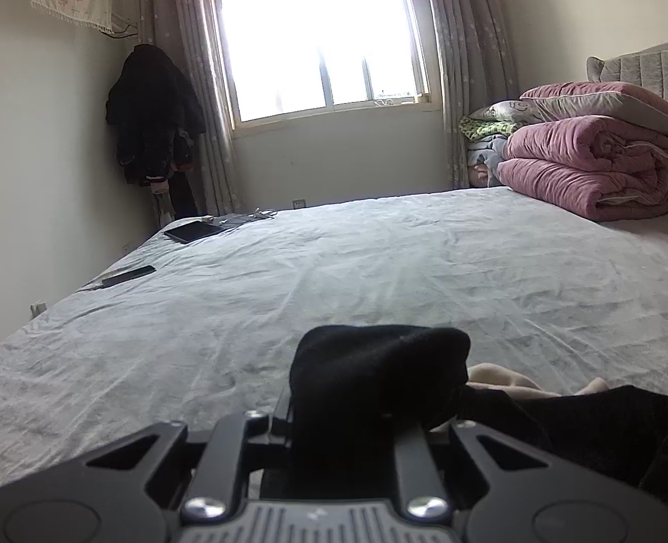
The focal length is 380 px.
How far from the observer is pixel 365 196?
2.589 m

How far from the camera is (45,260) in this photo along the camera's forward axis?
144.3 centimetres

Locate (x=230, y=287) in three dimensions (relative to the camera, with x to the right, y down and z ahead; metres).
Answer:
(-0.209, 0.030, 0.749)

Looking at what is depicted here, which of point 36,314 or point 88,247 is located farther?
point 88,247

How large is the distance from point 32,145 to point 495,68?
2837 millimetres

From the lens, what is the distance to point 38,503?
0.044 metres

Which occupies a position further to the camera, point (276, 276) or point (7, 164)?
point (7, 164)

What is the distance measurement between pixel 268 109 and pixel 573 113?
2.073 metres

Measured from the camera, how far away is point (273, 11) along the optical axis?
2.312 metres

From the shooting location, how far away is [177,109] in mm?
2084

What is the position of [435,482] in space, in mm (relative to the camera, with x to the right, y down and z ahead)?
(20, 41, 65)

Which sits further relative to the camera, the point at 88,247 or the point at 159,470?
the point at 88,247

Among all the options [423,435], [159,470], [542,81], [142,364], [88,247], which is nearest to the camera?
[159,470]

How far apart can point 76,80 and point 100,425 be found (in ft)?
7.227

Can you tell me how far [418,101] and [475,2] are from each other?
92.3 cm

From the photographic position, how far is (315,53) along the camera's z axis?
2.432 m

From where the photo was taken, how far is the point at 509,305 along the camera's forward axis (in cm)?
51.4

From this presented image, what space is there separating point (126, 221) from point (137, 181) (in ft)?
0.893

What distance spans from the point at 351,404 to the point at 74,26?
2584 mm

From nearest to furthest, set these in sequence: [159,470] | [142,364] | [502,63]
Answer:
[159,470], [142,364], [502,63]

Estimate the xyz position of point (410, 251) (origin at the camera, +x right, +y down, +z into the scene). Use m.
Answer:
(0.166, -0.045, 0.814)

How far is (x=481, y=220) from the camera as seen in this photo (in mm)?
1015

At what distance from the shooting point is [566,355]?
1.204ft
